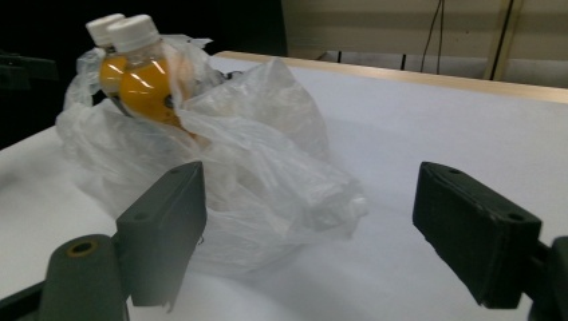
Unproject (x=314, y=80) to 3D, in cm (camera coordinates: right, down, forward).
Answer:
(4.6, -11.9, 43.6)

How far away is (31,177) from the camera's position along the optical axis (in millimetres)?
392

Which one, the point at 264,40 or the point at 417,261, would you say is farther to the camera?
the point at 264,40

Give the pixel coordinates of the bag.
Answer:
(256, 181)

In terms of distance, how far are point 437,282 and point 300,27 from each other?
170.6 cm

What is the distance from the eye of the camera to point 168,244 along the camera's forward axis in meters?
0.07

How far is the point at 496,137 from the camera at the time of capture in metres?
0.27

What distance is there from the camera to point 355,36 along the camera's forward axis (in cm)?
151.7

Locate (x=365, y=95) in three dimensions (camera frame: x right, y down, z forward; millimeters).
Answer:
(105, -84, 376)

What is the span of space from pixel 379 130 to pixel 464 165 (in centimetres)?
8.9

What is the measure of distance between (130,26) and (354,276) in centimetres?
21.9

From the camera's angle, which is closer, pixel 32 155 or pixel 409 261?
pixel 409 261

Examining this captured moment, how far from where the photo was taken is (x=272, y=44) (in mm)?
1455

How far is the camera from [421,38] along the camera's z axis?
4.378ft

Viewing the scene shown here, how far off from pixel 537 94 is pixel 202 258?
40.7cm

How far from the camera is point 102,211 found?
30.3 cm

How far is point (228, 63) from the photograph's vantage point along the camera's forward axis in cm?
57.7

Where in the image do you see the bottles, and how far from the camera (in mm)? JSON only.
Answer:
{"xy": [137, 74], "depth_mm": 198}

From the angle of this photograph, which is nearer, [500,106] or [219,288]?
[219,288]
